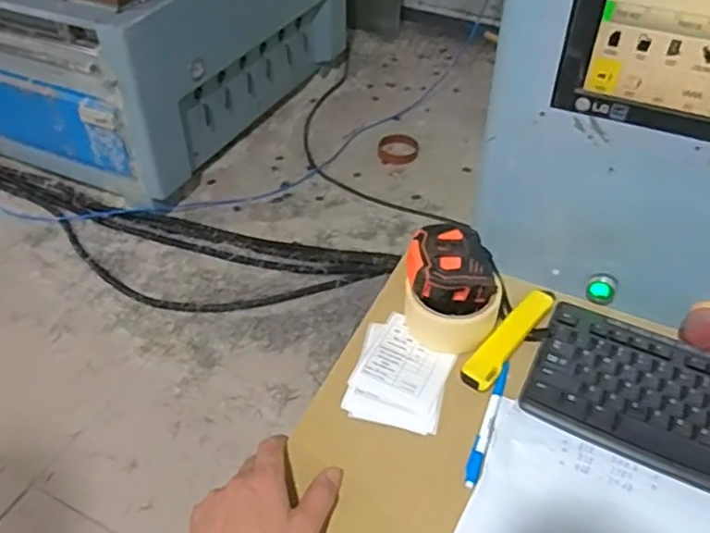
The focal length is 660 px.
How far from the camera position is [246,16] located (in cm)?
238.5

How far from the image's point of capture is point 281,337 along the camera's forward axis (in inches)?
80.75

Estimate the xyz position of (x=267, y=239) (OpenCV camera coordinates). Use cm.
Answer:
(-31.5, -9.8, 238.3)

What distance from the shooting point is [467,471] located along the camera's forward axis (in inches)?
21.74

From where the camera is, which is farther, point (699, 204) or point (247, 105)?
point (247, 105)

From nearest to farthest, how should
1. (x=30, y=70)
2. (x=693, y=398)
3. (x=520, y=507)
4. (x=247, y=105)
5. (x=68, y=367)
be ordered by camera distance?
(x=520, y=507)
(x=693, y=398)
(x=68, y=367)
(x=30, y=70)
(x=247, y=105)

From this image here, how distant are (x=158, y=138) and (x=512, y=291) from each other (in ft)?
5.984

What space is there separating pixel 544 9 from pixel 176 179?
2015mm

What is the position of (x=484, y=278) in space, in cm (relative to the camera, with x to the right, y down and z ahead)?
(12.2, 1.2, 62.3)

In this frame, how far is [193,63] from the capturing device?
2197mm

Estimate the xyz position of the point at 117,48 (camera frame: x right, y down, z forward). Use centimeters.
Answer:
(-72.6, -66.7, 202.4)

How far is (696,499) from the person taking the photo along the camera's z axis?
53.3 cm

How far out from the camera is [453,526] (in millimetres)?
515

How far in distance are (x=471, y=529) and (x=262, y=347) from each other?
1549mm

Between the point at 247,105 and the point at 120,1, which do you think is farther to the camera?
the point at 247,105

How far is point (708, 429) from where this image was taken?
0.562 m

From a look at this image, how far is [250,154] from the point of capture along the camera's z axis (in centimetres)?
278.4

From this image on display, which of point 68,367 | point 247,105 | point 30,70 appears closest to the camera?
point 68,367

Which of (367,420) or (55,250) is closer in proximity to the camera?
(367,420)

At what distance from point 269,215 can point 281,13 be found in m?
0.829

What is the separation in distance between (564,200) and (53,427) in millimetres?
1694

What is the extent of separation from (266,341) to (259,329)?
0.180 ft

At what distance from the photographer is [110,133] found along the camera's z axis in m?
2.226
